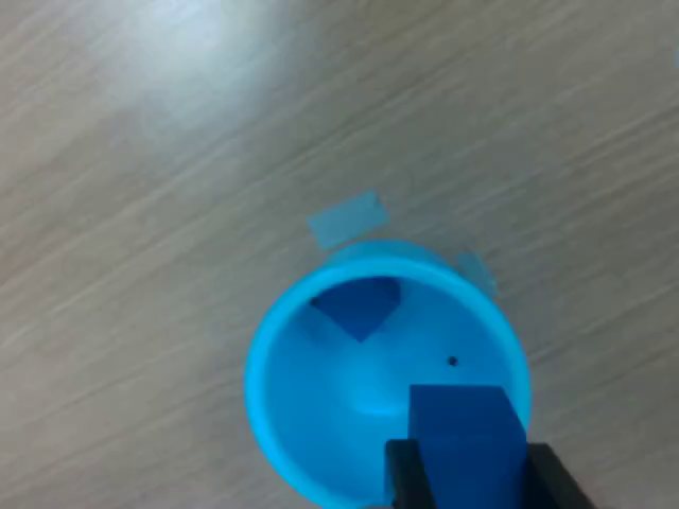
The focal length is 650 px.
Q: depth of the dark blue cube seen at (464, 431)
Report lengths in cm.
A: approx. 15.1 cm
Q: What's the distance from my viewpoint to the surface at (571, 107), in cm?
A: approx. 27.0 cm
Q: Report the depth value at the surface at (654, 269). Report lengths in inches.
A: approx. 11.2 in
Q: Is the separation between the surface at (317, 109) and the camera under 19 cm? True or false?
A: false
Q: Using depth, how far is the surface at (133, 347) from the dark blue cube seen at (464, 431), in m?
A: approx. 0.203 m
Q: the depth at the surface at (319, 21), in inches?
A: approx. 10.6 in
